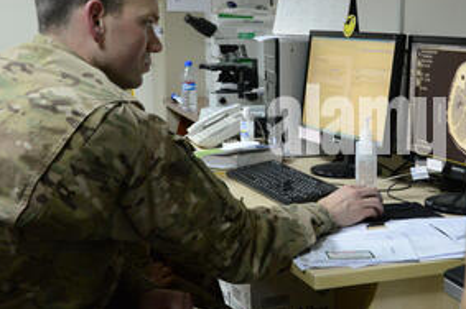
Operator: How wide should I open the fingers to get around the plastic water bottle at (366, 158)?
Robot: Looks like 0.05 m.
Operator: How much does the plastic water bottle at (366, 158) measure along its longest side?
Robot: Best guess, 0.15 m.
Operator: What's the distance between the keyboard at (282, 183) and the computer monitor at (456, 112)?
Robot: 0.46 m
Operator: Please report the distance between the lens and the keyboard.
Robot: Close to 2.50 m.
